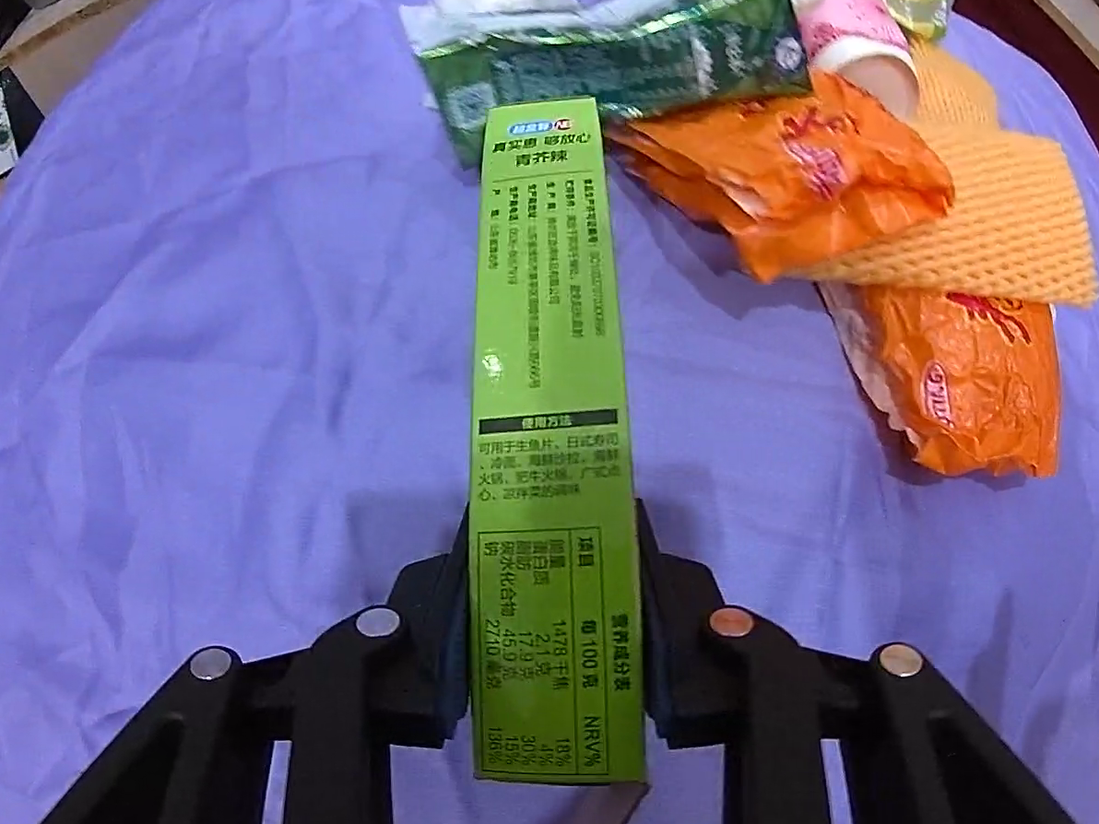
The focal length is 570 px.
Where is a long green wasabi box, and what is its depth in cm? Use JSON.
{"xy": [553, 544], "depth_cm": 8.9}
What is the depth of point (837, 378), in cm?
16.4
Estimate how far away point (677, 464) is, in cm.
14.9
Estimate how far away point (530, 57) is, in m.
0.147
